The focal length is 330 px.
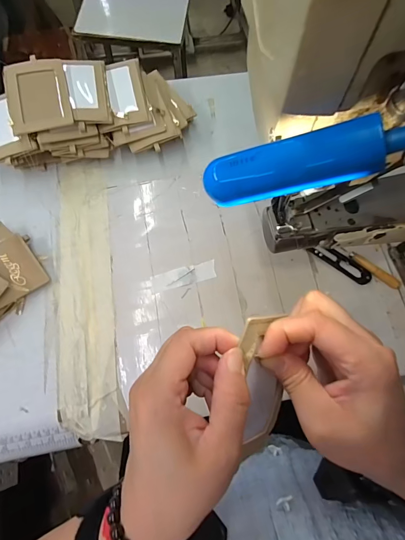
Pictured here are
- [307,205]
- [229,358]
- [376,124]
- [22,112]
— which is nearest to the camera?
[376,124]

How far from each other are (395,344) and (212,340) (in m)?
0.320

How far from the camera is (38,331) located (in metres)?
0.404

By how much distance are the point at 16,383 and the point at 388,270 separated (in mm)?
485

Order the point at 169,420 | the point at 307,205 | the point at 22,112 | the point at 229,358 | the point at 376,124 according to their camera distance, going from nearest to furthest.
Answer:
the point at 376,124, the point at 169,420, the point at 229,358, the point at 307,205, the point at 22,112

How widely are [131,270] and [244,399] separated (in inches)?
11.12

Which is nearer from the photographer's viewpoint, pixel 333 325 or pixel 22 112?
pixel 333 325

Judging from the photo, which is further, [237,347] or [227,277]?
[227,277]

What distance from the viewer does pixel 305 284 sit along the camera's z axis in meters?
0.438

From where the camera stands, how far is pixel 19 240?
0.425 metres

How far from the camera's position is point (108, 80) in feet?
1.536

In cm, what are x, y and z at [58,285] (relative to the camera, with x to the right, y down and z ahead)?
(-18.4, 2.0, 42.7)

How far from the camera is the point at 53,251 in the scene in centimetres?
44.2

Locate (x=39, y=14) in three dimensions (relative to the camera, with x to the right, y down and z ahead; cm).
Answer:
(-66.7, -104.9, 137.4)

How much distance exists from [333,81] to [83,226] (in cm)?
39.4

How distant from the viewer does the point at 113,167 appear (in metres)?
0.493

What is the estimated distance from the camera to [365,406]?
19.1cm

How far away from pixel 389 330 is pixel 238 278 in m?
0.200

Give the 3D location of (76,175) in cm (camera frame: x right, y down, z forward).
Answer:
(-18.3, -13.8, 48.6)

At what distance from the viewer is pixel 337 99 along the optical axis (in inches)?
5.28

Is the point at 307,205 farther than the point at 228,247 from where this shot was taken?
No

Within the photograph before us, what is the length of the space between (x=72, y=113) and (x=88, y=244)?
0.166 m

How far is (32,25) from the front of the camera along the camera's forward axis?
1.313m
